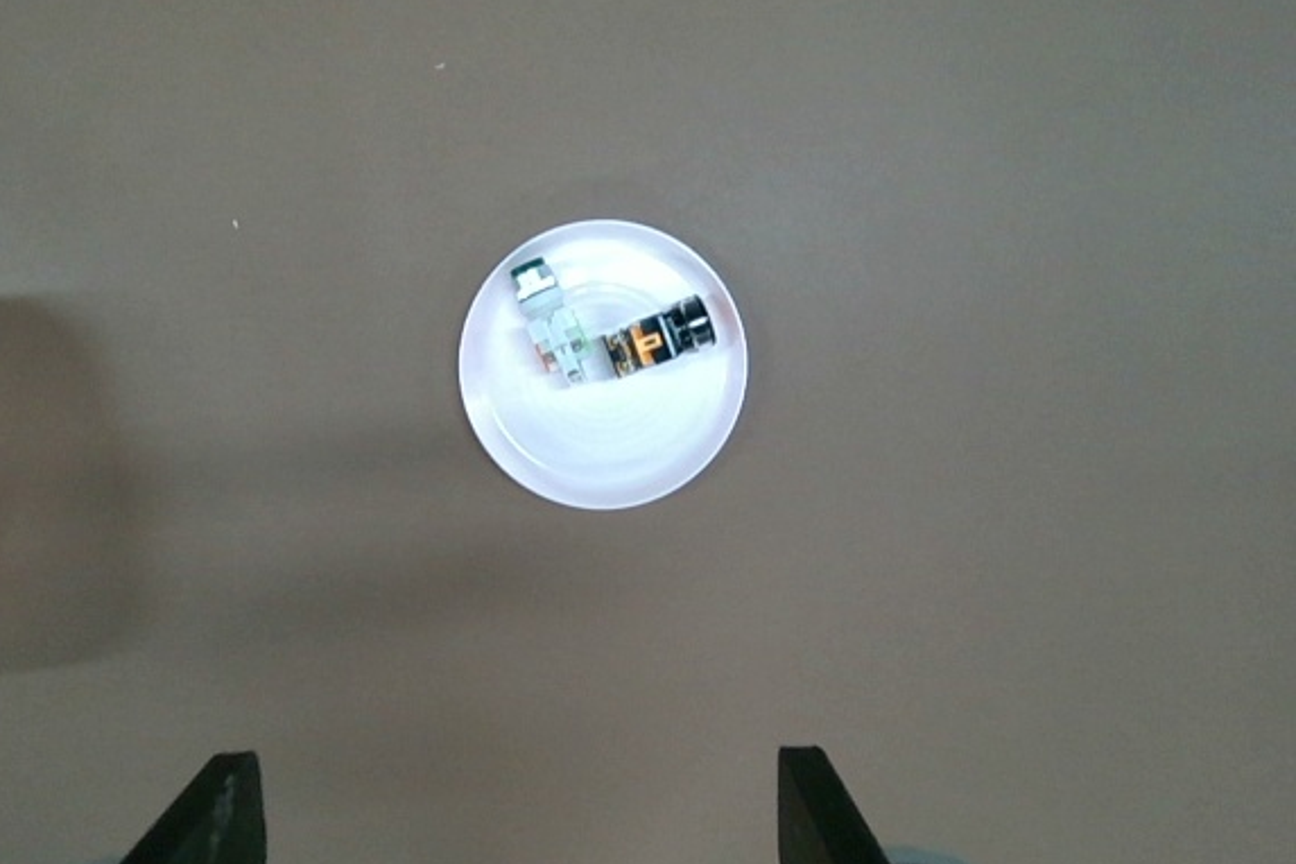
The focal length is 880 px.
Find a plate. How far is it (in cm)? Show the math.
Pixel: (609, 442)
Endpoints: (460, 364), (747, 364)
Size in the image = 747 - 460 = 287 px
Real size ≈ 18.4 cm
Distance from the camera = focal length × real size / size in the image = 880 × 18.4 / 287 = 56.4 cm
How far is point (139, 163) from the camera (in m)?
0.563
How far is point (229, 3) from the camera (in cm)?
54.8
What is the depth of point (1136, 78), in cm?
54.4
